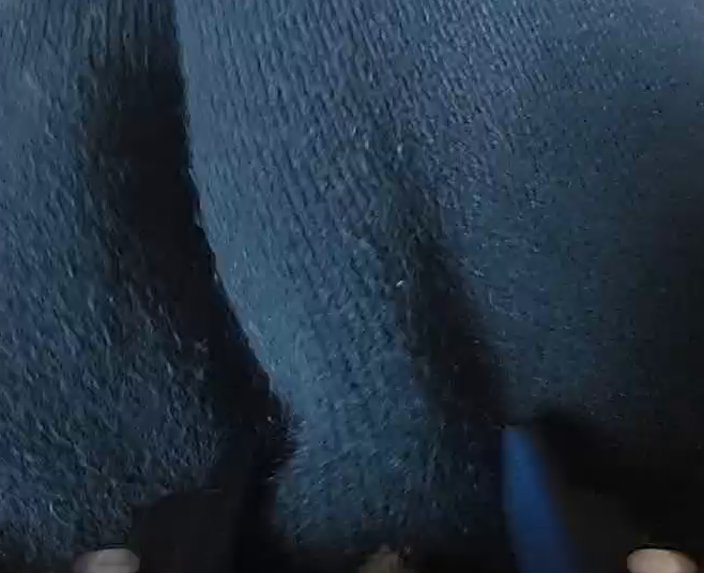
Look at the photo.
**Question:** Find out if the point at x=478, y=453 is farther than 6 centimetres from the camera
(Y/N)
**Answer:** Y.

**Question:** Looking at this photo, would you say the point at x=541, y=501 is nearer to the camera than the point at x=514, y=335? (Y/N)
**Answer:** Y.

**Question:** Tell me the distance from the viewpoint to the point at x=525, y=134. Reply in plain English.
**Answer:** It's about 13.5 centimetres away.

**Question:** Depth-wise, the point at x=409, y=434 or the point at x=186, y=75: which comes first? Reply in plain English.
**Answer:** The point at x=409, y=434 is closest.

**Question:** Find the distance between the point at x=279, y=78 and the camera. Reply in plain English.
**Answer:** Maybe 12.9 centimetres.

